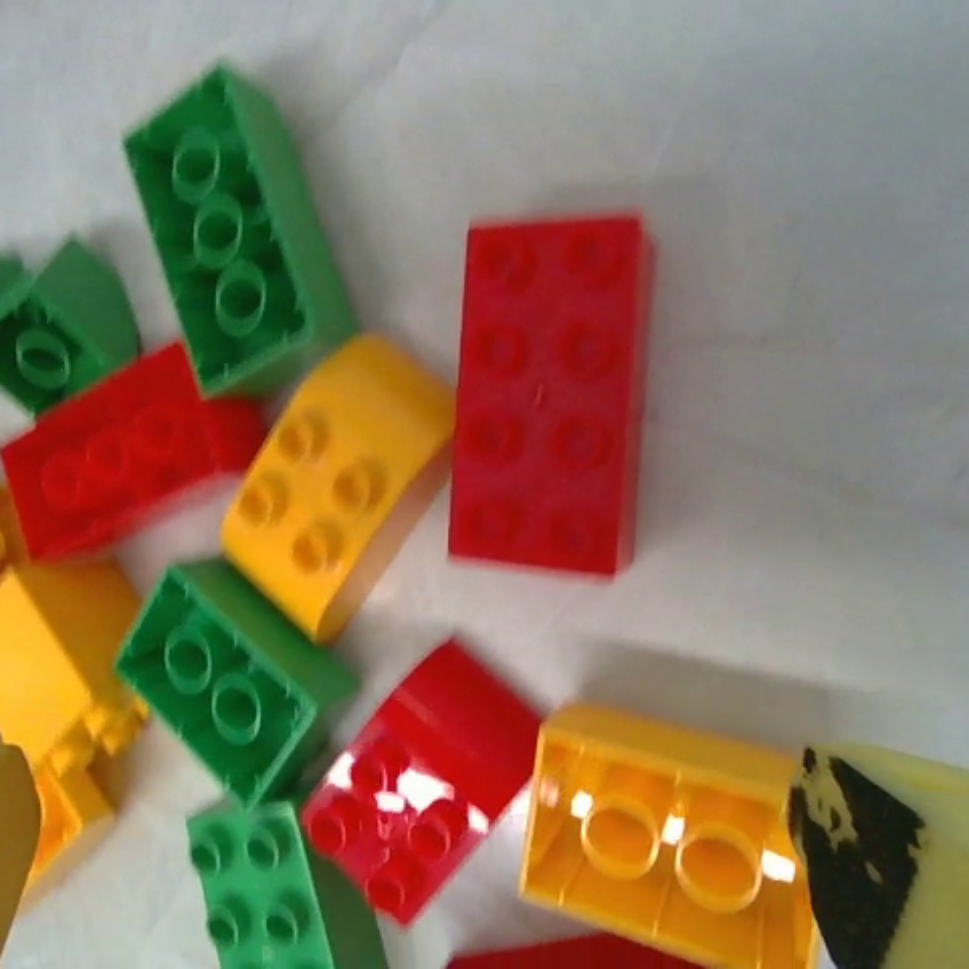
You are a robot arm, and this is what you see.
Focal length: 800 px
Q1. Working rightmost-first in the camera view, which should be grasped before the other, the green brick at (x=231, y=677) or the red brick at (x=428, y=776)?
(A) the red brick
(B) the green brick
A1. A

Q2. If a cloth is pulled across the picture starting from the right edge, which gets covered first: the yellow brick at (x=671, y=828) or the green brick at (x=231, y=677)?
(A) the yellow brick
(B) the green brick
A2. A

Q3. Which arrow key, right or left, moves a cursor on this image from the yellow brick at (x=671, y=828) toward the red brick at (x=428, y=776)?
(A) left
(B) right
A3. A

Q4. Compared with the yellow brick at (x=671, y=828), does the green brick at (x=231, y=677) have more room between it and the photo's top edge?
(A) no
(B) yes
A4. A

